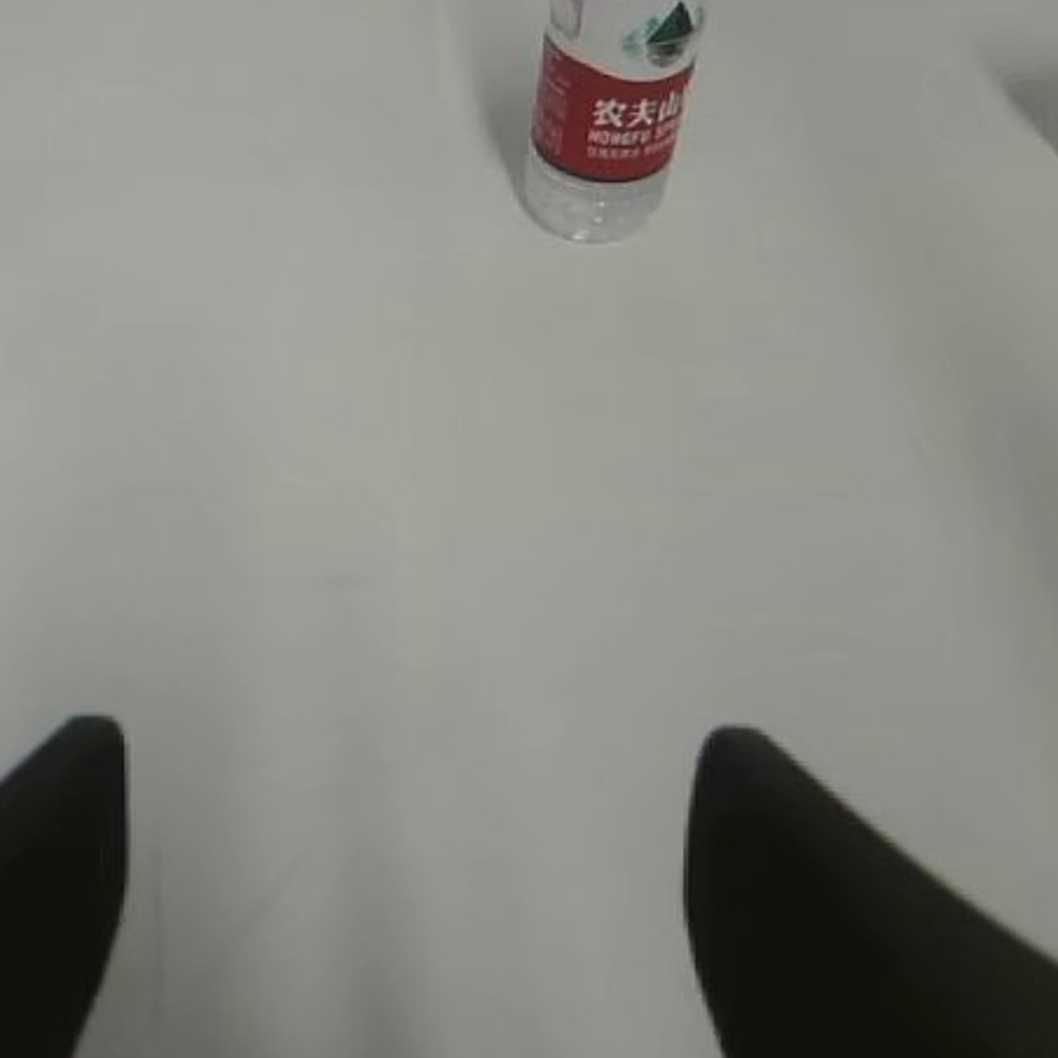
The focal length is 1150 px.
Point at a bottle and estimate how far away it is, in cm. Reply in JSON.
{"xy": [623, 31], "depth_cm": 44.0}
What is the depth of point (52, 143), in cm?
55.5
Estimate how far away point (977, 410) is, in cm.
45.2
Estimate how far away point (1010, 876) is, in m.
0.334
